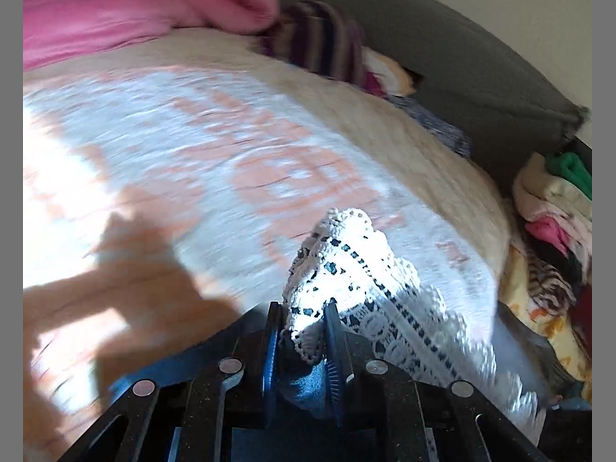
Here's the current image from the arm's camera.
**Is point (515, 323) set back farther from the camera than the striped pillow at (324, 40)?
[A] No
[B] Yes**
[A]

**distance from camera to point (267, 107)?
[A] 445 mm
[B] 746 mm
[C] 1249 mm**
[A]

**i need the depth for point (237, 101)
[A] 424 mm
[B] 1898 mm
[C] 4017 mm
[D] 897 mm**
[A]

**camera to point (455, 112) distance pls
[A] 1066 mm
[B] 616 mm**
[A]

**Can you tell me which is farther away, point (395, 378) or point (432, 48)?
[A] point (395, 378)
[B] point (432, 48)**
[B]

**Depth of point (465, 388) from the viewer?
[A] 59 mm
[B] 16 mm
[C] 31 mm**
[A]

